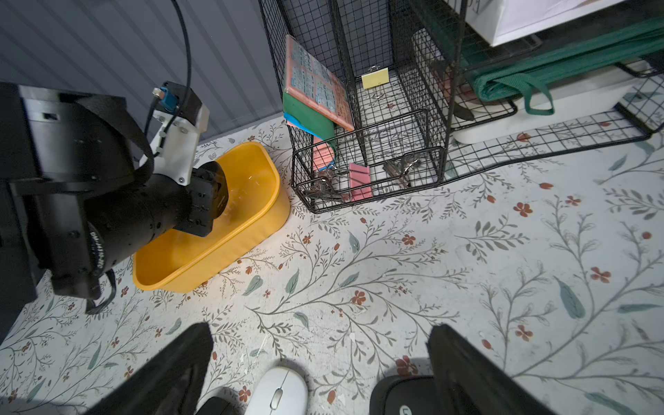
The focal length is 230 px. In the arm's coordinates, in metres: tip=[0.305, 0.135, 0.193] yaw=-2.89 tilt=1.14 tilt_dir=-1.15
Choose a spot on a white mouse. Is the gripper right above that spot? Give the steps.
White mouse: pixel (280, 394)
Going straight down, the gripper lands at: (384, 368)
Offset right in the picture: about -0.105 m
Offset up in the picture: about -0.020 m
Picture right, in the arm's axes = (cos(yaw), sin(yaw)) = (cos(-2.89), sin(-2.89)) = (-0.969, -0.249)
Picture up, in the arm's axes = (-sin(yaw), cos(yaw)) = (0.249, -0.969)
Move = offset right * picture right + offset up * picture up = -0.105 * (-0.969, -0.249) + (-0.020) * (0.249, -0.969) = (0.097, 0.046) m
Goal = tip + move = (0.305, 0.135) + (0.097, 0.046) = (0.402, 0.181) m
Length of the move = sqrt(0.097^2 + 0.046^2) = 0.107 m
Lined up (within 0.02 m)? 0.107 >= 0.02, so no
